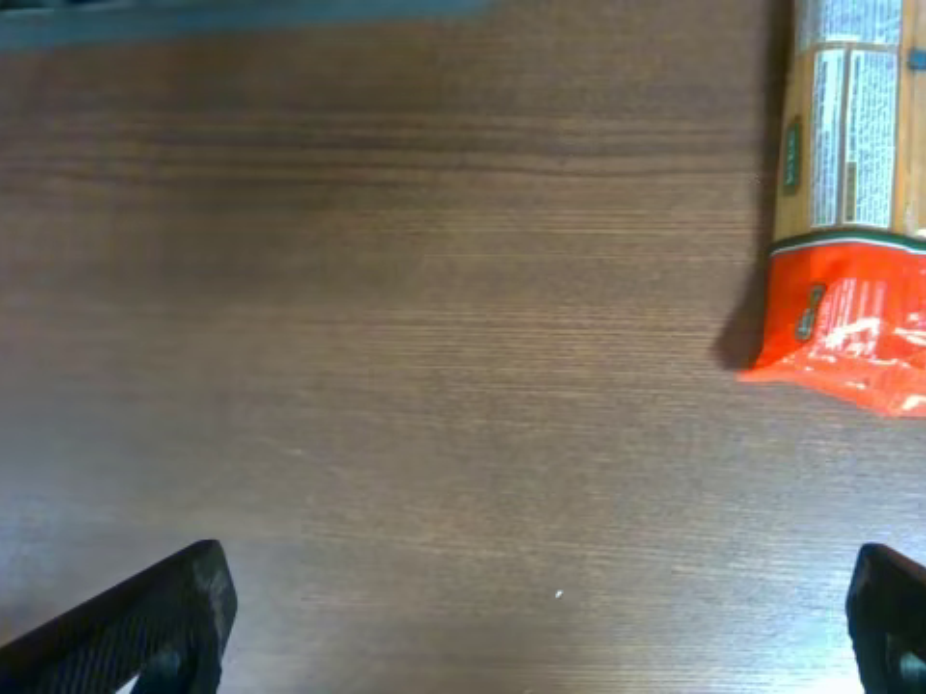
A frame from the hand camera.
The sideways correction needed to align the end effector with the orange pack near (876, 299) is 13 cm right.
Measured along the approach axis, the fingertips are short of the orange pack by 16 cm.
